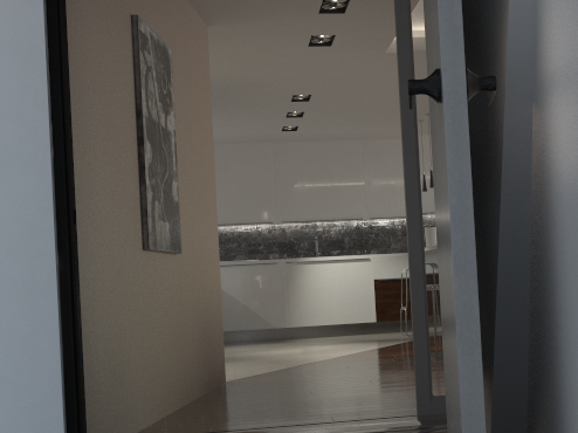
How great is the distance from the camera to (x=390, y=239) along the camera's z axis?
13626mm

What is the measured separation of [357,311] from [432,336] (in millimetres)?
8106

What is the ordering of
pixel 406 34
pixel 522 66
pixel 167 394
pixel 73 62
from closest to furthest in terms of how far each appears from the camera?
pixel 522 66
pixel 73 62
pixel 406 34
pixel 167 394

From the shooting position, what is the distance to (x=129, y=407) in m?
4.78

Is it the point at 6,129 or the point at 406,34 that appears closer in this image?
the point at 6,129

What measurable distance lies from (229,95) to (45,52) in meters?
7.54

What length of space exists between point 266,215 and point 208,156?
19.9ft

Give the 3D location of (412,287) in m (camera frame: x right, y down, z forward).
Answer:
(0.57, 0.33, 4.77)

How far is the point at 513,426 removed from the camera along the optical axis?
7.74 feet

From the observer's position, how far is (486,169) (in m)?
2.22

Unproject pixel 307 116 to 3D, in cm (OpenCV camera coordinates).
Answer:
(21, -109, 1141)

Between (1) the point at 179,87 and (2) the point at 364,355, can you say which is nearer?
(1) the point at 179,87

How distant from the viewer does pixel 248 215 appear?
13218 millimetres

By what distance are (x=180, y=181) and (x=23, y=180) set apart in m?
3.69

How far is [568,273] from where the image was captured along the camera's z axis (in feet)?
5.15

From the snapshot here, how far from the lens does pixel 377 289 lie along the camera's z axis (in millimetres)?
12889

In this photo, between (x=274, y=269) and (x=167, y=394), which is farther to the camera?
(x=274, y=269)

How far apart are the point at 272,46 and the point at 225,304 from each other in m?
5.29

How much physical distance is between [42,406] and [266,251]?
36.2 feet

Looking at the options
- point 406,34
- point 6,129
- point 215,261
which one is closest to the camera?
point 6,129

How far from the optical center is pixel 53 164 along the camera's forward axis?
257 cm

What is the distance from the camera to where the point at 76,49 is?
437 centimetres

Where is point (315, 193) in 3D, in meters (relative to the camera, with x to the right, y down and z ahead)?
(0.35, -0.29, 13.29)
